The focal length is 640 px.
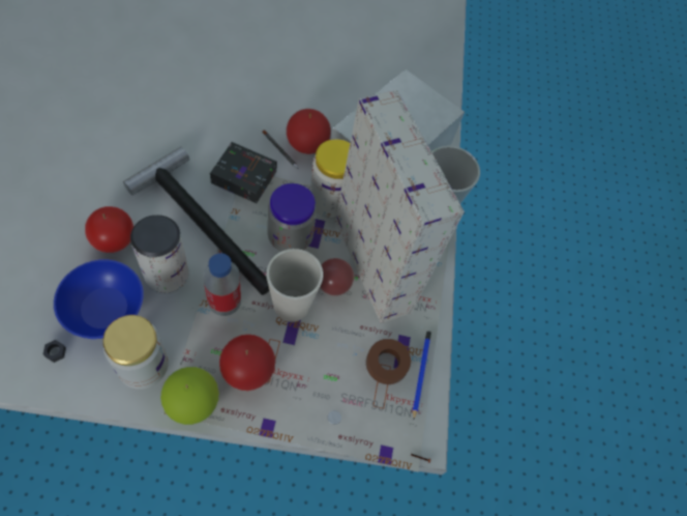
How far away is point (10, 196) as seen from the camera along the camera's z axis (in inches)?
39.53

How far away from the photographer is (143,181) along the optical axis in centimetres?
101.6

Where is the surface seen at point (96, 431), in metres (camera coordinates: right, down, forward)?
(-0.646, 0.454, 1.678)

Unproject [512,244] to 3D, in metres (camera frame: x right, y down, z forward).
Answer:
(0.549, -0.045, 2.093)

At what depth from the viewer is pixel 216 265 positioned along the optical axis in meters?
0.851

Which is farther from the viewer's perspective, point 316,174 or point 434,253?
point 316,174

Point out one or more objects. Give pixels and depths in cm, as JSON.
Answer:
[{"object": "jar", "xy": [291, 217], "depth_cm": 92.5}, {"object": "box", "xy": [393, 205], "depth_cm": 78.1}, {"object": "hammer", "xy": [196, 212], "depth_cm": 99.6}]

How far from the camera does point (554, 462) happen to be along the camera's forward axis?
177.4 centimetres

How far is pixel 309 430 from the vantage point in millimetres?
885

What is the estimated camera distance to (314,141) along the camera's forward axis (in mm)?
1055

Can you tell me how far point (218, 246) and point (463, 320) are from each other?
3.707ft

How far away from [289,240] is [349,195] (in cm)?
11.6

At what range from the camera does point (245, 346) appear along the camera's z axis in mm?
858

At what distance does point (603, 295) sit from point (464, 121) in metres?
0.771

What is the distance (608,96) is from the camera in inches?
96.46

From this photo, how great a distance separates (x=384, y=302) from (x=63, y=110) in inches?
25.35

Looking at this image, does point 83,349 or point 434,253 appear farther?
point 83,349

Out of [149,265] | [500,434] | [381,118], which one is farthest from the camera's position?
[500,434]
